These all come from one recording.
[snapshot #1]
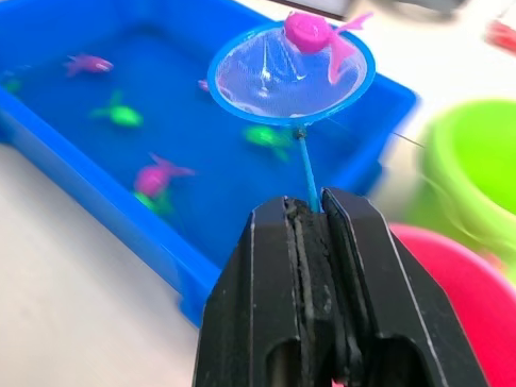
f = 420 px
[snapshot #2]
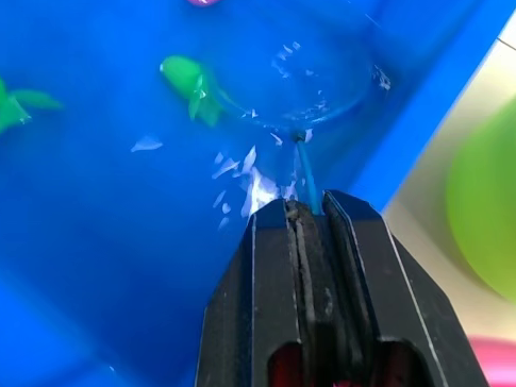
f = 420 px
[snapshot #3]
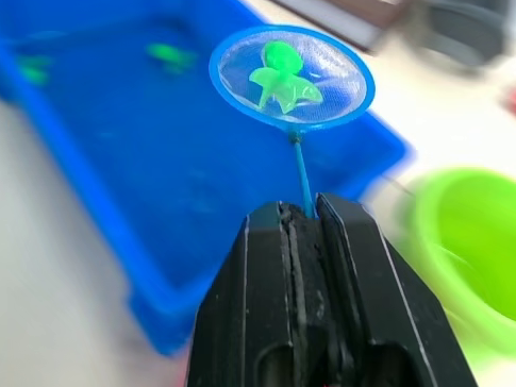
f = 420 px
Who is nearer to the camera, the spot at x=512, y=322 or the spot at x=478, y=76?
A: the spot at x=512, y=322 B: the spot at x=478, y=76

A

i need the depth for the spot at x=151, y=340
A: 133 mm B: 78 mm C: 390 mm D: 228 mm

D

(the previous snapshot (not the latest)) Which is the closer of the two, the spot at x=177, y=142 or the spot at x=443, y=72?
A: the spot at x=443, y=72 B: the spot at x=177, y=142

A

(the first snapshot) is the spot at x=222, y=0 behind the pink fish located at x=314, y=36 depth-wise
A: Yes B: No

A

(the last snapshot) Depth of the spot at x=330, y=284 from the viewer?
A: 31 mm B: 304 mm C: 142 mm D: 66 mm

D

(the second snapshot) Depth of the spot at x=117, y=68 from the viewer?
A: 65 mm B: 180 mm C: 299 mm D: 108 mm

B

